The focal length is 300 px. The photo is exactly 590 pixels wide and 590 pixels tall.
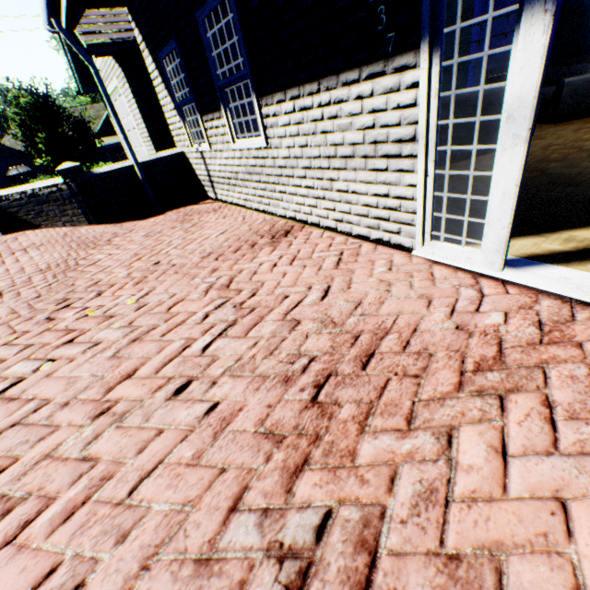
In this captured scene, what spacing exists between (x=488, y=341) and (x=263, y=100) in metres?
3.54

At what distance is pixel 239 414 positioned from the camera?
66.5 inches

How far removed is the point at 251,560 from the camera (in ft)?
3.69

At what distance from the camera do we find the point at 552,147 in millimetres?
4730

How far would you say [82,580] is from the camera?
1.16m

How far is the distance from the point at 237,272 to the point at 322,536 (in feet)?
8.28

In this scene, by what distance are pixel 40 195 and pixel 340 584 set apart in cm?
772

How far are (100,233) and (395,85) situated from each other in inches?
219

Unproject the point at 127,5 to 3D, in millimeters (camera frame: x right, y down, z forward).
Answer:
(-3108, -5386, 5480)

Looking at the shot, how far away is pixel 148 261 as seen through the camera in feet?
13.1

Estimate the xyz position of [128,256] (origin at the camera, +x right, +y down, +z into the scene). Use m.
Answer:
(-2.41, -0.55, 4.27)

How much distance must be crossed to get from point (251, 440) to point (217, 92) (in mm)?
4770

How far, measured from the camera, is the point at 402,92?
2215 millimetres

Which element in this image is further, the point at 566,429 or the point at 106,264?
the point at 106,264

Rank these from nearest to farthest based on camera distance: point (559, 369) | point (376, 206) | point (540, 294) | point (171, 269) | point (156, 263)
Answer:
point (559, 369)
point (540, 294)
point (376, 206)
point (171, 269)
point (156, 263)

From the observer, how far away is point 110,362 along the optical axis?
2.28 metres

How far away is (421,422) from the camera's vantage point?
1468 millimetres

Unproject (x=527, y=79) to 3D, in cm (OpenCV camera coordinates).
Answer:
(128, -118, 162)

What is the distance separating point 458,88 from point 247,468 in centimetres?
1362

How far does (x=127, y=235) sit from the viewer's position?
5199 millimetres

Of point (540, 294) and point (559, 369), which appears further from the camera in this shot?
point (540, 294)

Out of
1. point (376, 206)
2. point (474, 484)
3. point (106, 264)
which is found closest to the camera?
point (474, 484)

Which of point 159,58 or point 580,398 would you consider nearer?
point 580,398
